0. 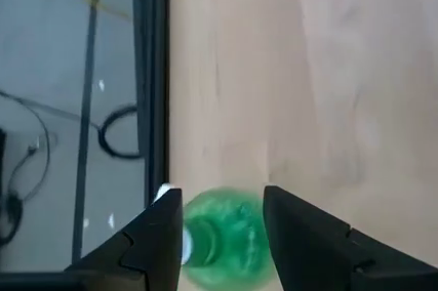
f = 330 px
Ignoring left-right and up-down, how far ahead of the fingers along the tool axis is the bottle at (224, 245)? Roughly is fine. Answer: 10 cm
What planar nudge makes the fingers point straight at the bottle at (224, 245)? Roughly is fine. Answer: 1 cm to the right, 10 cm down
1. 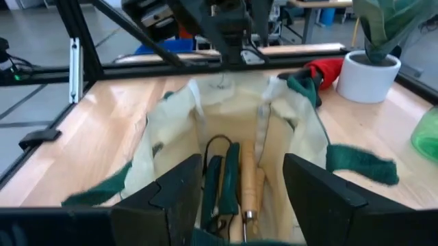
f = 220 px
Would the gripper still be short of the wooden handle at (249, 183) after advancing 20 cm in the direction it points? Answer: nope
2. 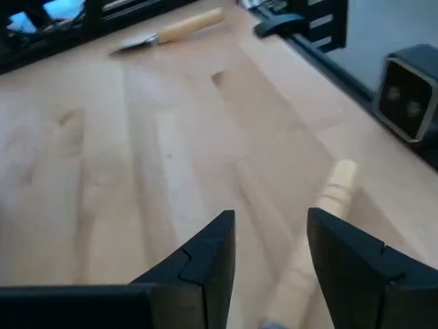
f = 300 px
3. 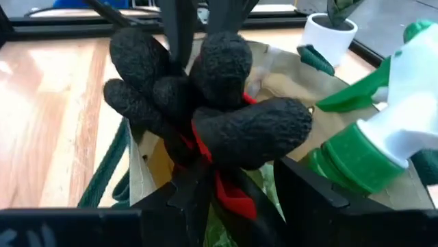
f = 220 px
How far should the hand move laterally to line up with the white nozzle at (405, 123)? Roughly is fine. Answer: 8 cm to the right
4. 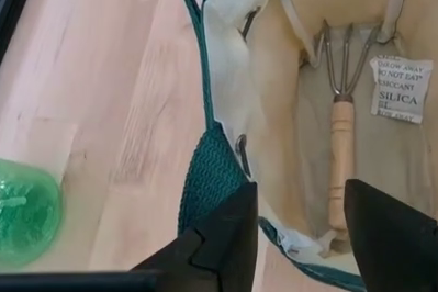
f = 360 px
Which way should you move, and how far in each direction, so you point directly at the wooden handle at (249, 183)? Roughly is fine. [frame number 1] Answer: 2 cm to the right, 9 cm down
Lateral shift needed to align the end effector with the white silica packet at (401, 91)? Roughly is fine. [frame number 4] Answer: 9 cm to the right
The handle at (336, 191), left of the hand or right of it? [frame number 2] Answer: right
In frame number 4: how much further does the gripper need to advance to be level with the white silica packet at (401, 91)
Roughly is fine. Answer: 15 cm
